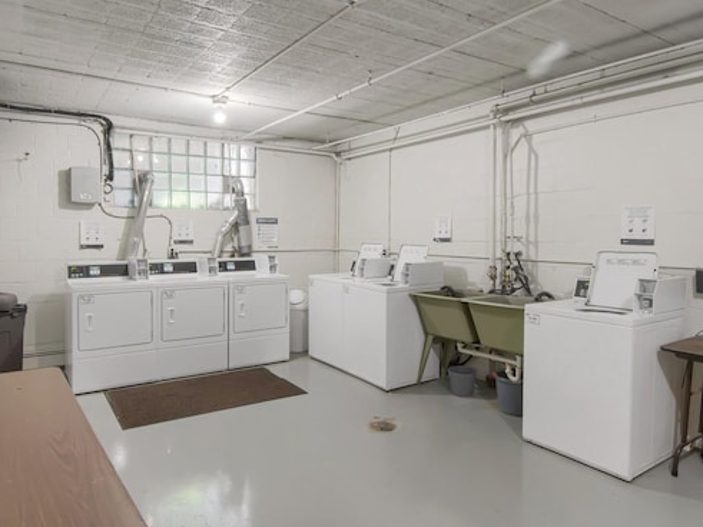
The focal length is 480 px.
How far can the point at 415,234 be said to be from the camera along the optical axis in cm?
531

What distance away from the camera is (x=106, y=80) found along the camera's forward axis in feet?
12.2

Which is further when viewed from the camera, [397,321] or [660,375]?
[397,321]

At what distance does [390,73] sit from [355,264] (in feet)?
6.66

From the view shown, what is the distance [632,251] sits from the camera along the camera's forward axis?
355cm

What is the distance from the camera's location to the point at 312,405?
393cm

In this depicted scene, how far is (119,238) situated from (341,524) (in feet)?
12.4

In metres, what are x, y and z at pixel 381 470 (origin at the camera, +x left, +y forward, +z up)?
(-0.17, 2.93, -1.23)

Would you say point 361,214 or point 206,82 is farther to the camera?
point 361,214

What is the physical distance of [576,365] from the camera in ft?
10.2

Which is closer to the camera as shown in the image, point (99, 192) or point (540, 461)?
point (540, 461)

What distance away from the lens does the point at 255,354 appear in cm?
503

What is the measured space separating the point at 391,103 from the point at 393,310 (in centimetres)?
199

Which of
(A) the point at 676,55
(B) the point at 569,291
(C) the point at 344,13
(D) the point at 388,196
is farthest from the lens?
(D) the point at 388,196

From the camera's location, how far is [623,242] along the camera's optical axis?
144 inches

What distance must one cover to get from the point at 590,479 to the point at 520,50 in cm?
275

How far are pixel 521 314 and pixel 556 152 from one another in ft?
4.65

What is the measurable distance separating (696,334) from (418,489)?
210 centimetres

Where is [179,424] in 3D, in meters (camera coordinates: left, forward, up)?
(1.27, 3.46, -1.18)

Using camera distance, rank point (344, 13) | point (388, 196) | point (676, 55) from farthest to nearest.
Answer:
point (388, 196) → point (676, 55) → point (344, 13)

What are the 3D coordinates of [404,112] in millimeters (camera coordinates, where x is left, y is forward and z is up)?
(-537, 4956, 1565)

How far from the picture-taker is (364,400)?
13.4 ft

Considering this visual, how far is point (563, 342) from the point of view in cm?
317
